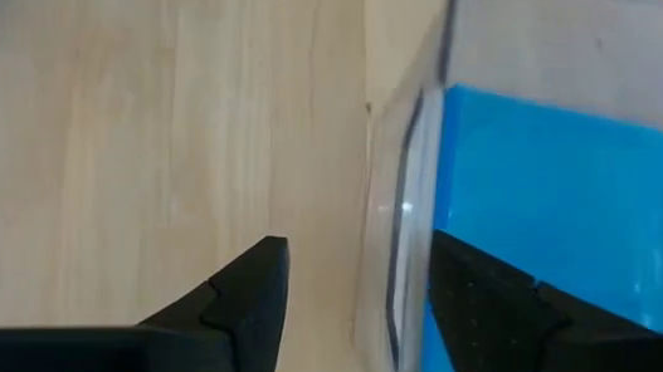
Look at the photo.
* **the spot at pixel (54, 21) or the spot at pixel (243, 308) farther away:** The spot at pixel (54, 21).
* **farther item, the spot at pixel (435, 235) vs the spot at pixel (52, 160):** The spot at pixel (52, 160).
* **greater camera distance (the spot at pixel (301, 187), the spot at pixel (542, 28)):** The spot at pixel (542, 28).
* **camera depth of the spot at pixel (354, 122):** 20.3 cm.
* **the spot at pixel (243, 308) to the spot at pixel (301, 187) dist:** 13.3 cm.
